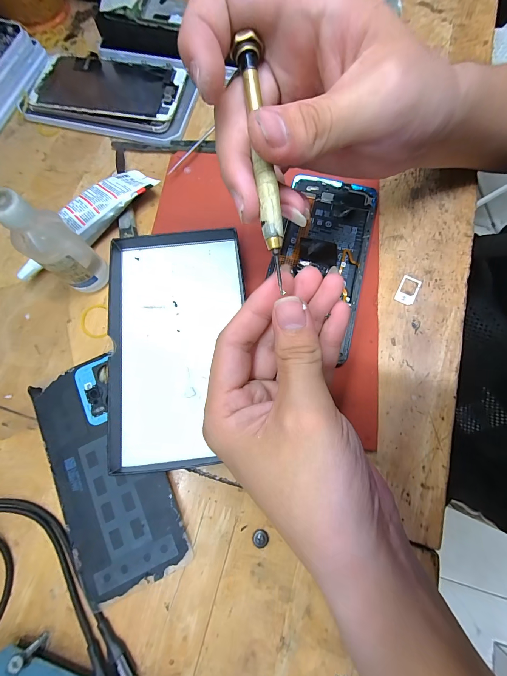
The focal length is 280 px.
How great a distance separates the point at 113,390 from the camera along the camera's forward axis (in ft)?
0.649

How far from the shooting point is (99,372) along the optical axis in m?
0.215

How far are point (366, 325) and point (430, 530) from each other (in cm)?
14.9

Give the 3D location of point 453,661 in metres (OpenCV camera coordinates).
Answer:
(0.086, 0.139, 0.119)

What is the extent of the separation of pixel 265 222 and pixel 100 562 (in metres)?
0.235

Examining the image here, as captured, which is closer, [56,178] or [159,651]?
[159,651]

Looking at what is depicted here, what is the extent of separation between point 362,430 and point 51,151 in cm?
39.4

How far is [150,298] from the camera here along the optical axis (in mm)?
225

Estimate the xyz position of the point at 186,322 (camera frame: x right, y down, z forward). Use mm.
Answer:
(-54, -12, 220)

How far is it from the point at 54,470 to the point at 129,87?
37.0 centimetres

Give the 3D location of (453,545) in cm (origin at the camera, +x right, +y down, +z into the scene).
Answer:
(62.9, 65.3, 86.6)

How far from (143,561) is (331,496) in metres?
0.154

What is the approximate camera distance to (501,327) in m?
0.259

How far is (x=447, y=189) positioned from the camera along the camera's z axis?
0.259 meters

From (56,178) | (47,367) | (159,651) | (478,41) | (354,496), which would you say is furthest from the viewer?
(478,41)

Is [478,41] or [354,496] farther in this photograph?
[478,41]

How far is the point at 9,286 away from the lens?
240 mm

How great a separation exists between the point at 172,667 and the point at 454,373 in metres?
0.276

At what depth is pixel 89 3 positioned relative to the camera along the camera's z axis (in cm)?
34.3

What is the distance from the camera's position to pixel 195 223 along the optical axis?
257mm

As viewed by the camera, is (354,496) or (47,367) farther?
(47,367)

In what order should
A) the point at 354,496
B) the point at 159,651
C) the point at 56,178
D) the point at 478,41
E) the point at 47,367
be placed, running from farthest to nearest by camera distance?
1. the point at 478,41
2. the point at 56,178
3. the point at 47,367
4. the point at 159,651
5. the point at 354,496

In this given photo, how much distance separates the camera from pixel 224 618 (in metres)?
0.178
